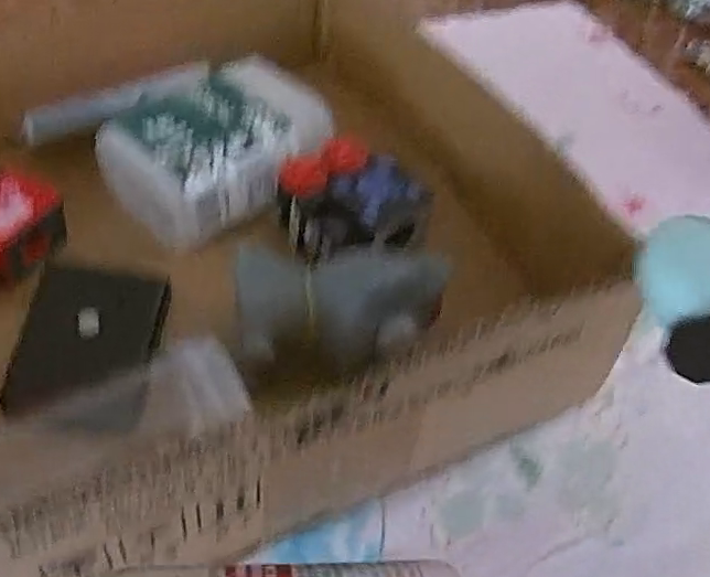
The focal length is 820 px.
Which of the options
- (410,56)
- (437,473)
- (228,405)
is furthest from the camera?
(410,56)

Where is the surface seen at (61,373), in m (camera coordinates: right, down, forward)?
(-0.103, 0.029, 0.276)

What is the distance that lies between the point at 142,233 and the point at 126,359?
0.079 meters

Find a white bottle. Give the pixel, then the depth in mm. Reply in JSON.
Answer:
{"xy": [211, 151], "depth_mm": 320}

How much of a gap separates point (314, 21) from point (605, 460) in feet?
0.891

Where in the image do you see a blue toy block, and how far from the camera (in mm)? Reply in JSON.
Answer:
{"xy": [365, 195], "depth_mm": 323}

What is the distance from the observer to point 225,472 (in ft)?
0.711

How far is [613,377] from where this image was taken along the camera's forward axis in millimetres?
337

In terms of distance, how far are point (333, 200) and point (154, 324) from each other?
0.085m

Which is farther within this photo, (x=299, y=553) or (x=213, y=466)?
(x=299, y=553)

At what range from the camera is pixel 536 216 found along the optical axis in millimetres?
327

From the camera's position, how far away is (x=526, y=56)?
1.644ft

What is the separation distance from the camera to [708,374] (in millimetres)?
199

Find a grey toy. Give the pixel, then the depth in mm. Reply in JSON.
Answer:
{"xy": [337, 300], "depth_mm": 270}

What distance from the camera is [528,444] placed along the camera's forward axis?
309 millimetres

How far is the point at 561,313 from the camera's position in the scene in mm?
251

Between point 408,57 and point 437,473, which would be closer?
point 437,473

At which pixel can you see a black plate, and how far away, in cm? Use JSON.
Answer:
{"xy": [89, 339], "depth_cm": 28.6}

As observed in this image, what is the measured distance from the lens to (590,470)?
0.305 metres

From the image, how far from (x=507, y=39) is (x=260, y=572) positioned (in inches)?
17.75

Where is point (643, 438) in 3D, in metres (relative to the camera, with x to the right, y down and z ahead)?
(0.119, 0.056, 0.318)
